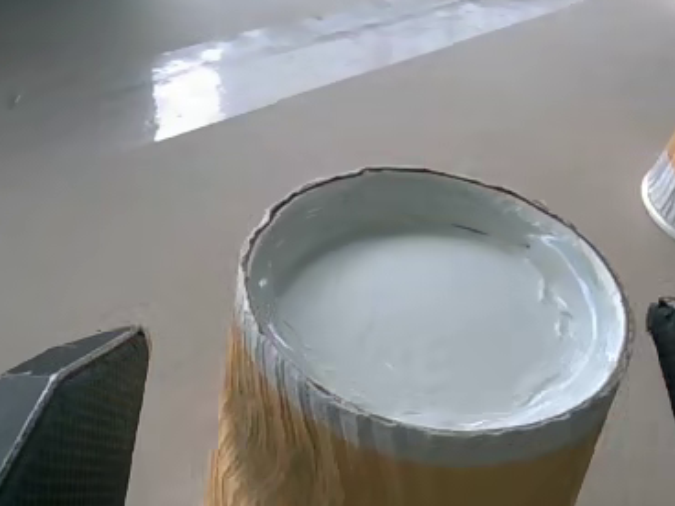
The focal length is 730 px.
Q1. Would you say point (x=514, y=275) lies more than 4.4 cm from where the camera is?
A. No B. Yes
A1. B

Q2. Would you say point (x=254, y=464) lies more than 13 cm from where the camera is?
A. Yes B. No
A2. B

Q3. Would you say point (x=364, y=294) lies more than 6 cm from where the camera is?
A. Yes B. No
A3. A

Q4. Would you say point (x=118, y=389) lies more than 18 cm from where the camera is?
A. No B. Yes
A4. A

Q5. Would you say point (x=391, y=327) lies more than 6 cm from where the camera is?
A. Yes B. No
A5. A

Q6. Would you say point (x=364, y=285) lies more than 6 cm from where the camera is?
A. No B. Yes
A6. B

